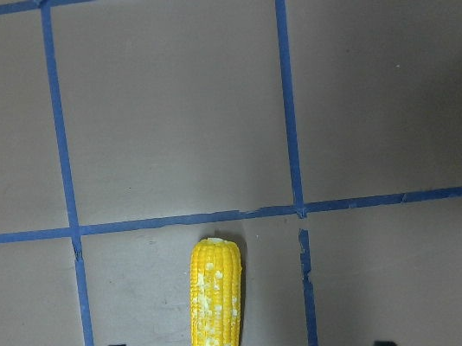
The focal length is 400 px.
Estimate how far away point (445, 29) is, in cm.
39.1
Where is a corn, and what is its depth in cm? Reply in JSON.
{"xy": [216, 268], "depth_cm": 37.4}
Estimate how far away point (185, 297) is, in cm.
42.9
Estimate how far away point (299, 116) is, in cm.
40.7
